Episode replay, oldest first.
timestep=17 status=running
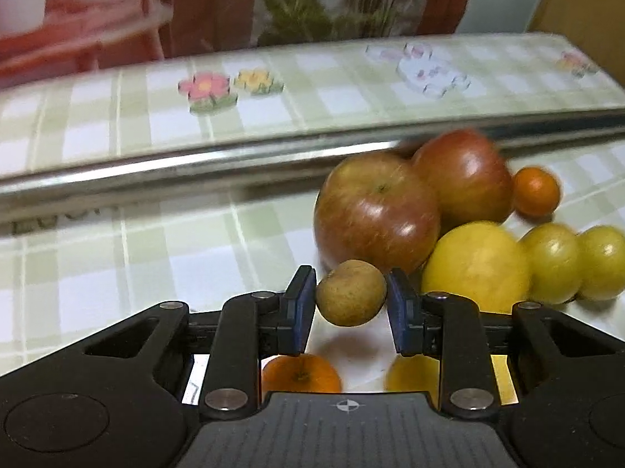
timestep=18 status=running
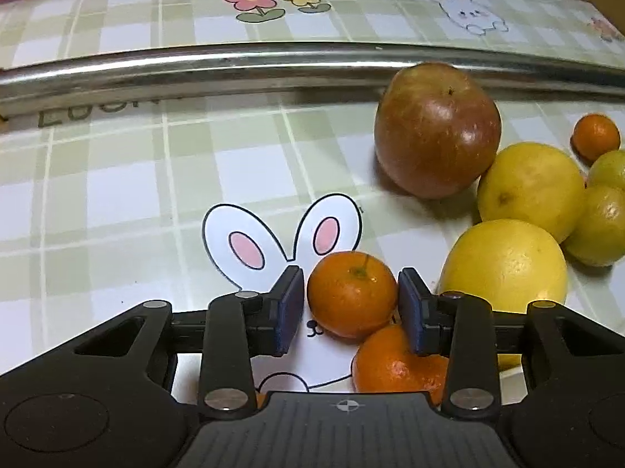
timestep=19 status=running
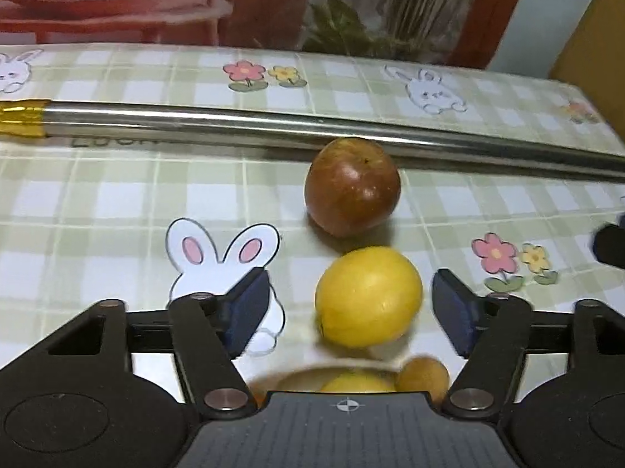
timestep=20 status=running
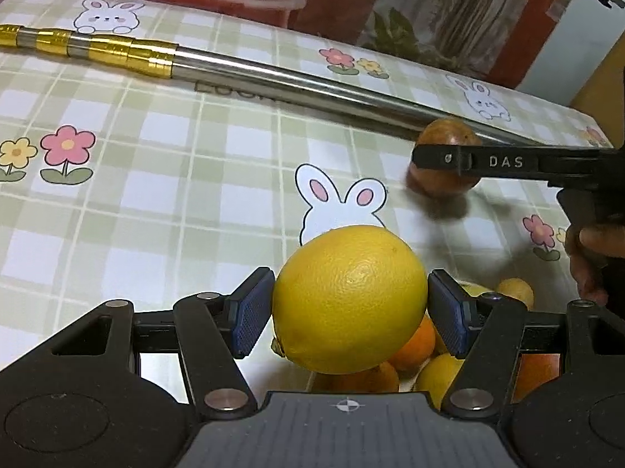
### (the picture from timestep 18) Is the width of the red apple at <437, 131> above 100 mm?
No.

